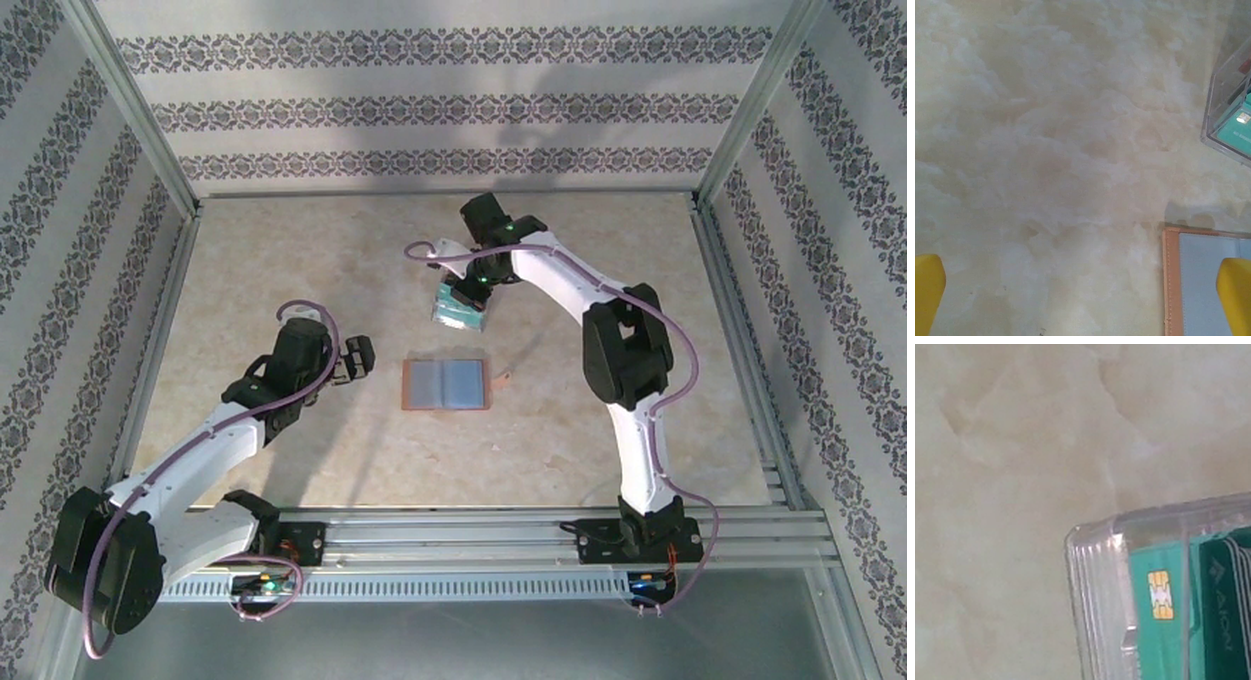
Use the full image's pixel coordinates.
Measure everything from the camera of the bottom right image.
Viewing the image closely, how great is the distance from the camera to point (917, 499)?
0.584 ft

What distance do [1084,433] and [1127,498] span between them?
0.071 ft

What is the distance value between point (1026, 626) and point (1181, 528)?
61 millimetres

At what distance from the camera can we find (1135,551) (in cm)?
14.6

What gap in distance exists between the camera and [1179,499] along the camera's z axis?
0.17 m

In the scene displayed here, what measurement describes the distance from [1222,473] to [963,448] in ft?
0.24

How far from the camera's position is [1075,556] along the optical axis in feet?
0.55

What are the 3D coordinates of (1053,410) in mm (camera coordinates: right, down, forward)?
(-7, -28, 175)

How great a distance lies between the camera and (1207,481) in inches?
6.56

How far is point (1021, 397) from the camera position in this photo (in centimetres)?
17.6

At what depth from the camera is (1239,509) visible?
0.384 feet

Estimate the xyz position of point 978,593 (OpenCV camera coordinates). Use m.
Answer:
(-0.028, 0.023, 0.173)

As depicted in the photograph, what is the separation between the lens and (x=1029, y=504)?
0.17m

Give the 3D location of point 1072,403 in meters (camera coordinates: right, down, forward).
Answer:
(-0.002, -0.030, 0.174)

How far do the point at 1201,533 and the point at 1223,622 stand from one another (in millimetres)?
19

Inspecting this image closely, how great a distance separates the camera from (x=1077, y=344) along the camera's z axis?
0.576 ft
